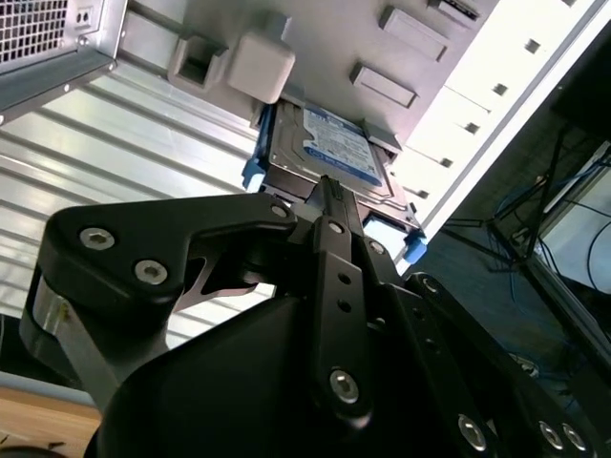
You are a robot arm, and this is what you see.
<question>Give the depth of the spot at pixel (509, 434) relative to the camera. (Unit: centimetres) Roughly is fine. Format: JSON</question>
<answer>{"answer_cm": 8}</answer>
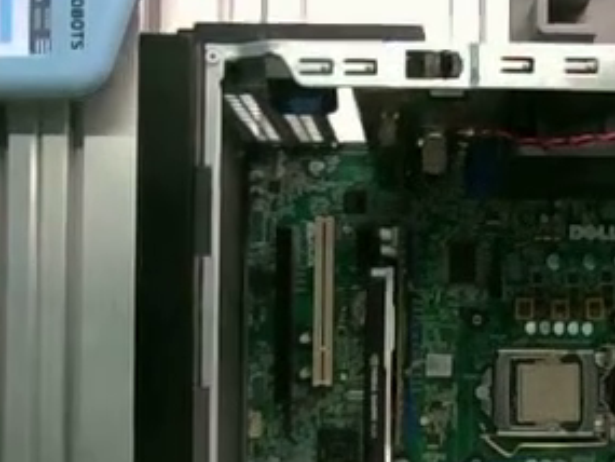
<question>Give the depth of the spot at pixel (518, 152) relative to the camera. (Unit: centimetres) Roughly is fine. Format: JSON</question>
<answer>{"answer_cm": 31}</answer>
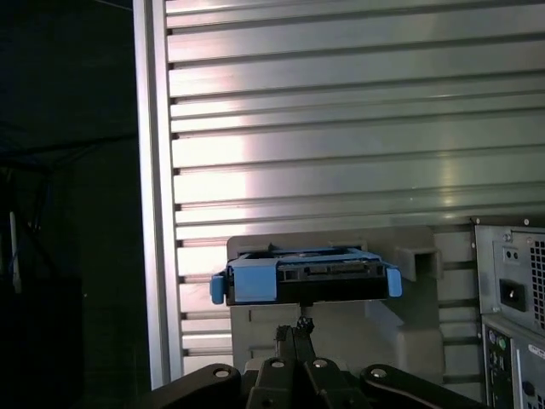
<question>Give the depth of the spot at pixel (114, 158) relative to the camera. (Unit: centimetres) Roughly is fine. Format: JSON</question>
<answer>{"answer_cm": 120}</answer>
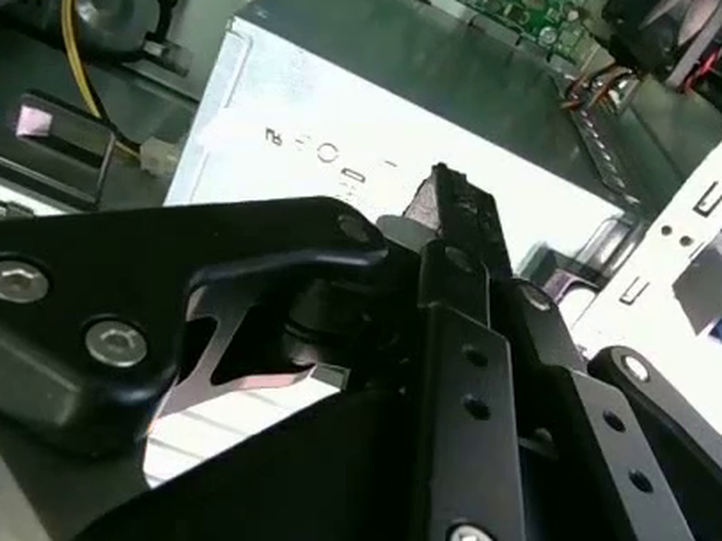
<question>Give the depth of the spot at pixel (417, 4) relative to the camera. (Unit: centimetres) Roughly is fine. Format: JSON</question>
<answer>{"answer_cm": 32}</answer>
